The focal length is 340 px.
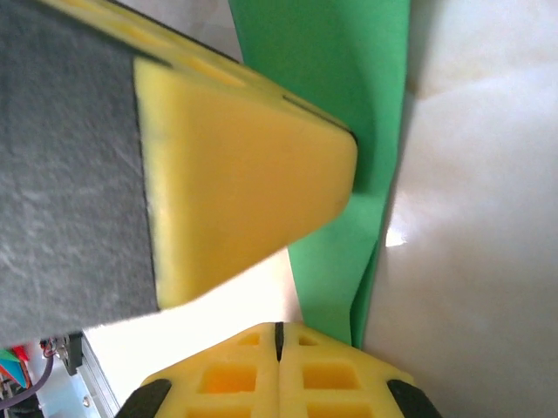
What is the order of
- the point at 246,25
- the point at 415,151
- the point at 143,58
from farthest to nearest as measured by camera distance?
the point at 246,25, the point at 415,151, the point at 143,58

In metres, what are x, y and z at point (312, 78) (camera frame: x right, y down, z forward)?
(0.007, -0.029, 0.073)

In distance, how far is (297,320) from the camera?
0.09 meters

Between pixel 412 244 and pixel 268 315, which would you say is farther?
pixel 268 315

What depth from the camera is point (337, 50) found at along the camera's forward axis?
67 mm

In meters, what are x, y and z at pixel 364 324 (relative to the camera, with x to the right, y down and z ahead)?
(0.019, 0.025, 0.076)

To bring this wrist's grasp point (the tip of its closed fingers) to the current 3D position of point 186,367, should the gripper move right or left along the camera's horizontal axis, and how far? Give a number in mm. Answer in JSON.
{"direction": "left", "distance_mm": 19}

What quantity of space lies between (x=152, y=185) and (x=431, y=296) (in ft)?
0.17

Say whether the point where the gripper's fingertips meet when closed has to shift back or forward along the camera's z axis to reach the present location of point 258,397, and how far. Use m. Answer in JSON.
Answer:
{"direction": "back", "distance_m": 0.034}

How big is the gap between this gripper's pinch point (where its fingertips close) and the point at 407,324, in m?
0.04

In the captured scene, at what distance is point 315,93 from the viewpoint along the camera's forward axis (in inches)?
2.89

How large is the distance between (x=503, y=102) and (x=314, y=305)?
0.191 ft

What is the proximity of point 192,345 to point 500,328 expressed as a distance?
11.7 cm

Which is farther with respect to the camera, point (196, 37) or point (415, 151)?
point (196, 37)

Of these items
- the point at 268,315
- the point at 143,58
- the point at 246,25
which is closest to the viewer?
the point at 143,58

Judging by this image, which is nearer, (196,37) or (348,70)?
(348,70)

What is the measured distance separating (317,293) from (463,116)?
5.0 cm

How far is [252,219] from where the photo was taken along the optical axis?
50 mm

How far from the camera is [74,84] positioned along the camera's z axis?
0.04 m

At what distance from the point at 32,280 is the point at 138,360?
17.3 cm

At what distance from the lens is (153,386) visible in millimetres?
62

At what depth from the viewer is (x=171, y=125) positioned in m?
0.04

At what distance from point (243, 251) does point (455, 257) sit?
3.7 cm

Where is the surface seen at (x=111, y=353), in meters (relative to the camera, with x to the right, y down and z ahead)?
(-0.116, 0.098, 0.235)

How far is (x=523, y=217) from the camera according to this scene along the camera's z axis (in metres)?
0.05

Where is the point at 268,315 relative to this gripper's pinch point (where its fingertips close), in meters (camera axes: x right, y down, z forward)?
(-0.004, -0.005, 0.008)

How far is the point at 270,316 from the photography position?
0.10m
